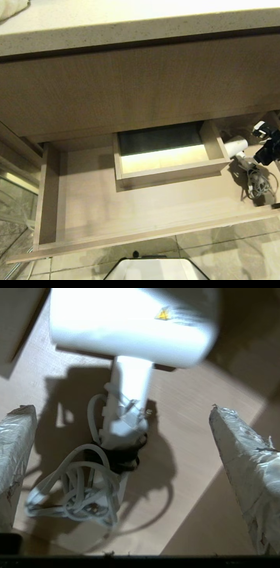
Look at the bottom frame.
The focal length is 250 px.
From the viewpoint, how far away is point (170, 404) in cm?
23.6

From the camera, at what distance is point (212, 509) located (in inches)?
9.48

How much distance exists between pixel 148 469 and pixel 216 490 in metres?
0.068

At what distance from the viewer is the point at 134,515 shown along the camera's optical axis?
0.255m

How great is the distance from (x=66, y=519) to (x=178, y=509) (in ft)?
0.374

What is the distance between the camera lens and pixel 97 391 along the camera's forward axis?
0.222 m

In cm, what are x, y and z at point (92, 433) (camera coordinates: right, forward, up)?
(-4.3, 21.9, -0.5)

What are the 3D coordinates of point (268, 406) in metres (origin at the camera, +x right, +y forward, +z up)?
(0.117, 0.248, 0.020)

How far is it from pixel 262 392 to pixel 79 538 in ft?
0.746

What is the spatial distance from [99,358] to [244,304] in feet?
0.436

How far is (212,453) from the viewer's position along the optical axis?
25.7 cm

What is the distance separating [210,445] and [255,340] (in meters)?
0.102

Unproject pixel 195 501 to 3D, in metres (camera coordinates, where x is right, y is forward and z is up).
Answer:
(0.055, 0.264, -0.075)

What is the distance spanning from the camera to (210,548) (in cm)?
22.3

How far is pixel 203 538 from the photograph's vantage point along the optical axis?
0.767ft

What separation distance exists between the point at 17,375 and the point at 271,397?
231 mm

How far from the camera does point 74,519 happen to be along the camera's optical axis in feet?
0.755

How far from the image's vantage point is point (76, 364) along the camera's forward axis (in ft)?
0.699
